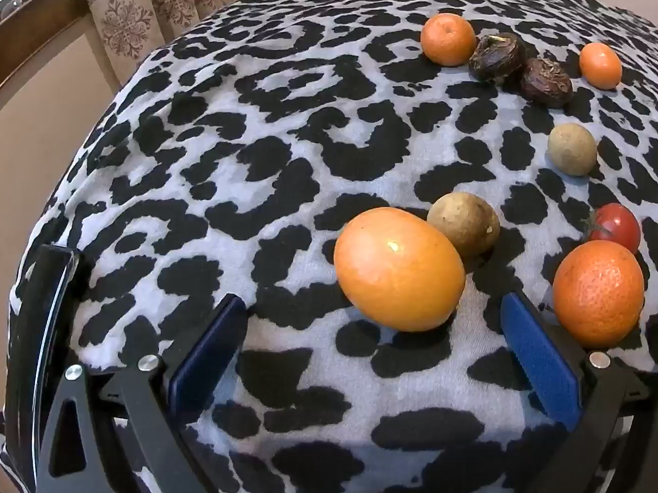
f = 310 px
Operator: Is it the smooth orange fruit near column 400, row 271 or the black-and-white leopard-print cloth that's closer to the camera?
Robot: the smooth orange fruit
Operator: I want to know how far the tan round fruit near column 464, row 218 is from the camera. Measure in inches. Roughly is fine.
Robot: approximately 4 inches
